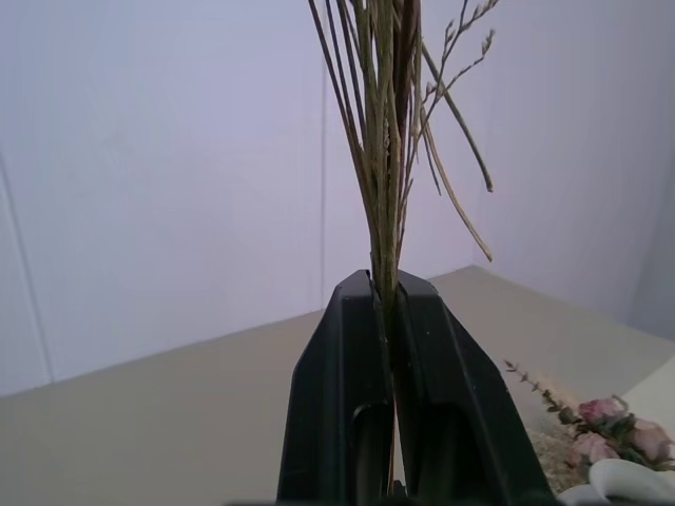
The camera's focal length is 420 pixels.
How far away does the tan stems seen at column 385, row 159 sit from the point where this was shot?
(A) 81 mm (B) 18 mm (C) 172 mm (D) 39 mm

A

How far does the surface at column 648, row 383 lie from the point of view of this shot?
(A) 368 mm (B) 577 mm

B

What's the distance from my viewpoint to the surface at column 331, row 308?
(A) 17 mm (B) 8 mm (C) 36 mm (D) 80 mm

D

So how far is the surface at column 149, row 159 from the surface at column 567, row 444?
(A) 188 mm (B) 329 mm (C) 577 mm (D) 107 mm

C

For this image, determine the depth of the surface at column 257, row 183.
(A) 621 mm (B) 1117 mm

A

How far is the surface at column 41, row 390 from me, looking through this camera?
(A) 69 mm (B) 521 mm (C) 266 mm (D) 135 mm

B

